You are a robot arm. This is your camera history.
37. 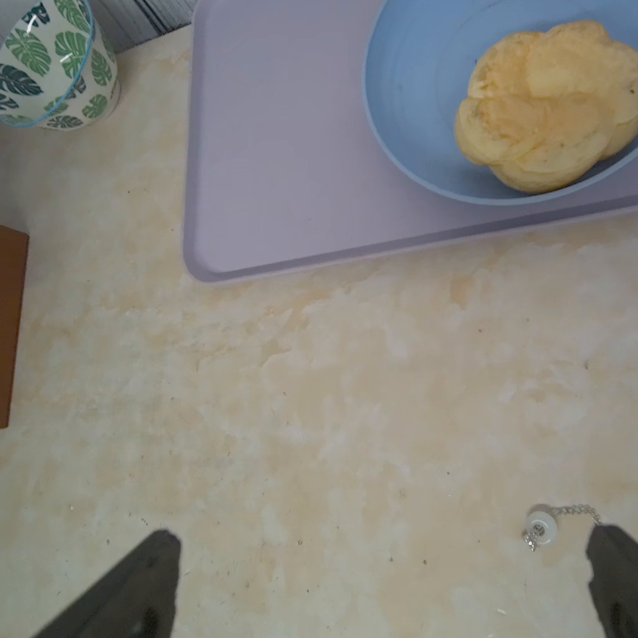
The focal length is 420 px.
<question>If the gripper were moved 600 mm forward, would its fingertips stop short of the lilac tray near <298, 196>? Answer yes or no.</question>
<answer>No.</answer>
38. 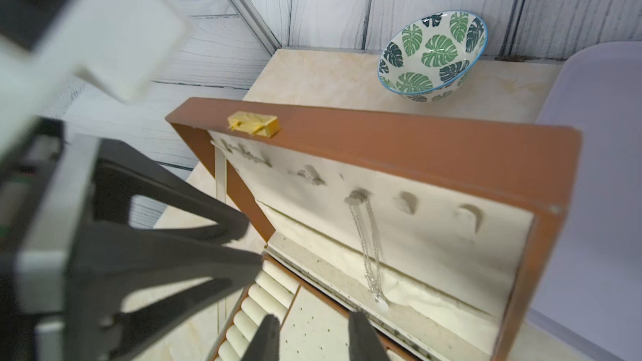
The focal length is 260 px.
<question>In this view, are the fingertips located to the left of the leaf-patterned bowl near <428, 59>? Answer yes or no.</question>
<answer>Yes.</answer>
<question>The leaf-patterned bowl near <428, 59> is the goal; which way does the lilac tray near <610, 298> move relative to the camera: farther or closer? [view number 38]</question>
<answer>Farther.</answer>
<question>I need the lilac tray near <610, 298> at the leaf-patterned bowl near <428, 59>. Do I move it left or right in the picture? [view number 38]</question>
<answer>Left.</answer>
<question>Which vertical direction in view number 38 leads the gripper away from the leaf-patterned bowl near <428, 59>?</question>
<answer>Down.</answer>
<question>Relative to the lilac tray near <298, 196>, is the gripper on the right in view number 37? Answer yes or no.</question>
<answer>Yes.</answer>
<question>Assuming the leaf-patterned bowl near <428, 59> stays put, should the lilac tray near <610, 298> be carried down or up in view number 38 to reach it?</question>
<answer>Up.</answer>
